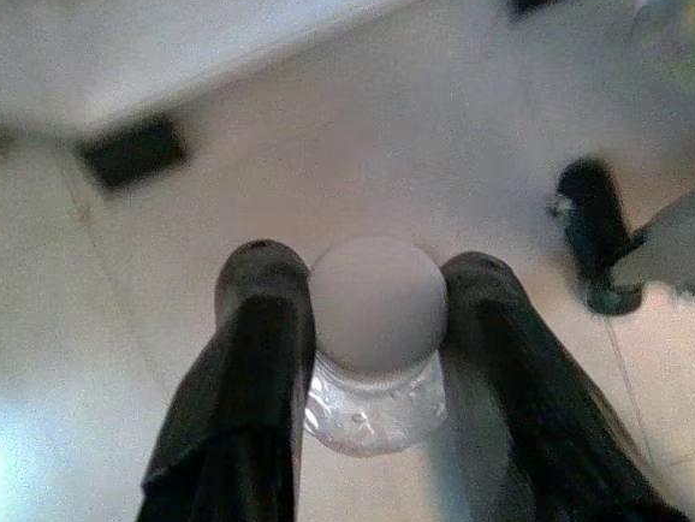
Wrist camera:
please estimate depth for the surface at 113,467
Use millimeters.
About 699 mm
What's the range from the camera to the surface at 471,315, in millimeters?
About 79 mm
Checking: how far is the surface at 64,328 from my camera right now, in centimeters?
About 66.3 cm
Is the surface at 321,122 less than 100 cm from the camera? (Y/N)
Y
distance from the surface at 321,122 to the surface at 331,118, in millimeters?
About 13 mm
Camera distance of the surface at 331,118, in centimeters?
About 60.6 cm
